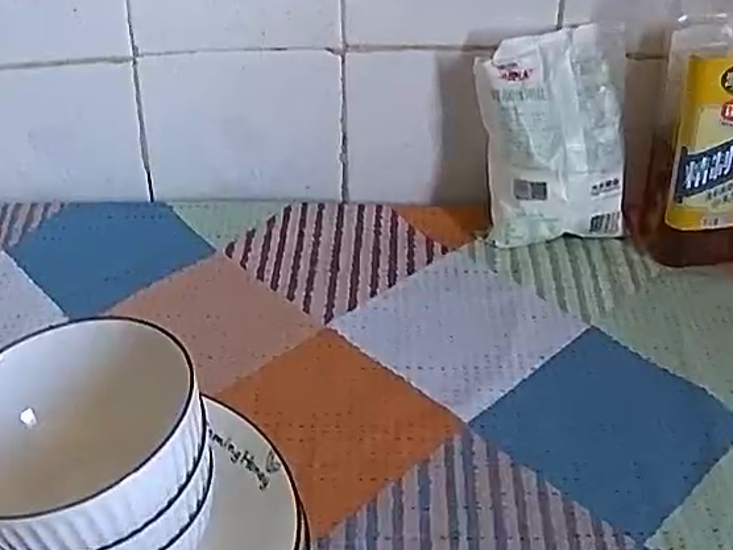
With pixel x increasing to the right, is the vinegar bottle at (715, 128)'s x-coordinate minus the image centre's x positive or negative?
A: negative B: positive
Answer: B
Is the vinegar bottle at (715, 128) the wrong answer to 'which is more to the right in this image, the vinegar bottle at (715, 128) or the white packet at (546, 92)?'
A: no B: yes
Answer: A
